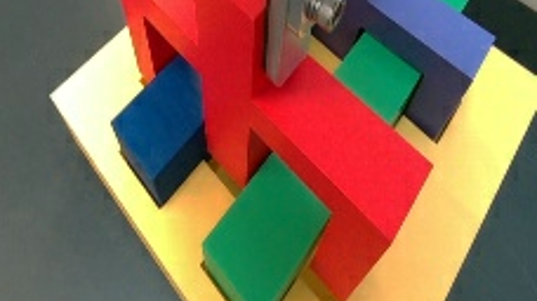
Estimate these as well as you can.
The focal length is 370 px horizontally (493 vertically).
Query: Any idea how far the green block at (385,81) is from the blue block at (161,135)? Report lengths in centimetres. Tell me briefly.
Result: I'd say 12.6 centimeters.
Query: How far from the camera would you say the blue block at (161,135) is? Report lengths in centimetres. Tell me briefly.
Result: Roughly 19.6 centimeters.
